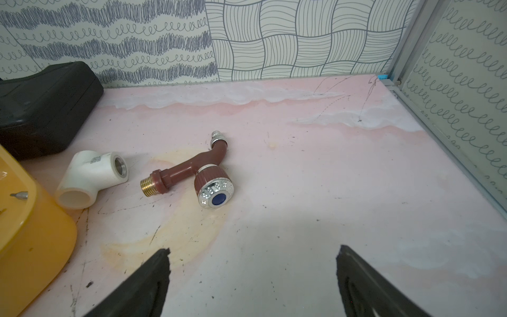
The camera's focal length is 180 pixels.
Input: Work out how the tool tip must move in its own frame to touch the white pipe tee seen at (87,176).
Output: Left by 18.4 cm, then down by 2.1 cm, then forward by 10.3 cm
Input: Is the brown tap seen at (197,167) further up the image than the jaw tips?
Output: Yes
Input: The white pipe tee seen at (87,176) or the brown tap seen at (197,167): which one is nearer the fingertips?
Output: The brown tap
